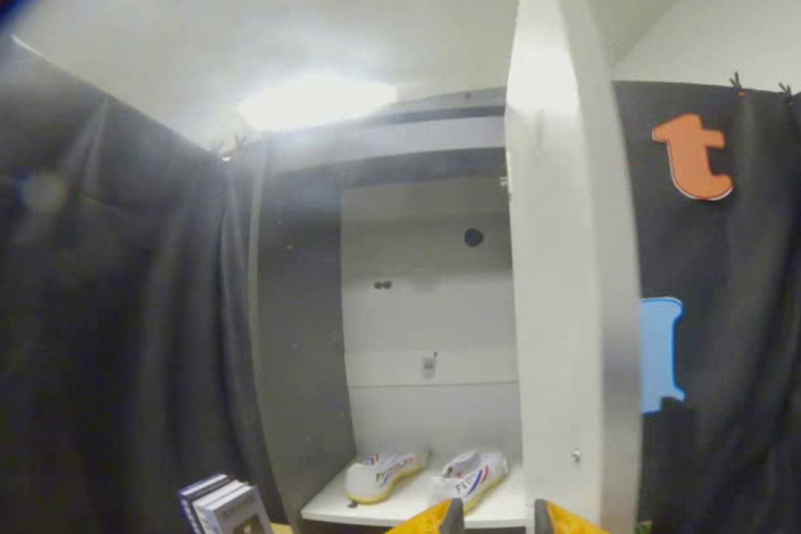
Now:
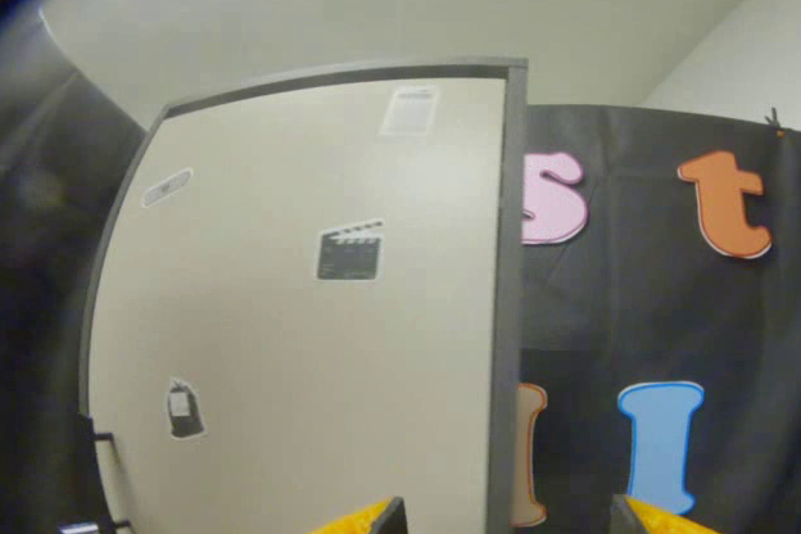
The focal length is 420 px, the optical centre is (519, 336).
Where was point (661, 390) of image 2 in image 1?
[650, 304]
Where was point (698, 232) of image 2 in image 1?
[670, 181]
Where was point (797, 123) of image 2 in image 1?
[758, 84]
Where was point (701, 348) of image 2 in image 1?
[679, 272]
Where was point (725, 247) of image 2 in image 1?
[693, 192]
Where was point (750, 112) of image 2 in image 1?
[714, 76]
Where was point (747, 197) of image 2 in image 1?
[711, 150]
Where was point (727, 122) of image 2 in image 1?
[693, 87]
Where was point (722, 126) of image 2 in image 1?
[689, 91]
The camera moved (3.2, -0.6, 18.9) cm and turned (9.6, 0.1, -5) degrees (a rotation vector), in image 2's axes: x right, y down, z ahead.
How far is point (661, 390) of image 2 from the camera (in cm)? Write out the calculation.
In image 1: (650, 304)
Lens distortion: too large to triangulate
Depth: about 70.2 cm
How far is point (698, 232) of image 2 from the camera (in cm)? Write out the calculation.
In image 1: (670, 181)
Lens distortion: too large to triangulate
Depth: about 72.8 cm
